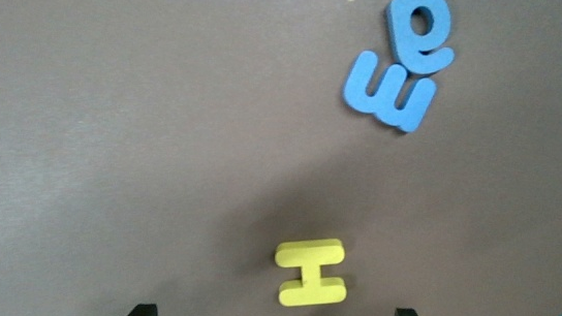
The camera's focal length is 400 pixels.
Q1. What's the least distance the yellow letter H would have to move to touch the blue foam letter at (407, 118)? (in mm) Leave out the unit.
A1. 57

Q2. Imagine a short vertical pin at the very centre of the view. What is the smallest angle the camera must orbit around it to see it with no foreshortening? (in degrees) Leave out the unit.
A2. 79

